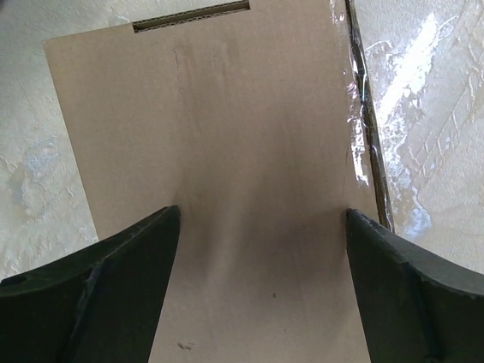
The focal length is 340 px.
<question>What distance lies between the lid at [261, 226] and the tips of the gripper, in cm?</question>
<answer>Around 1.2 cm.</answer>
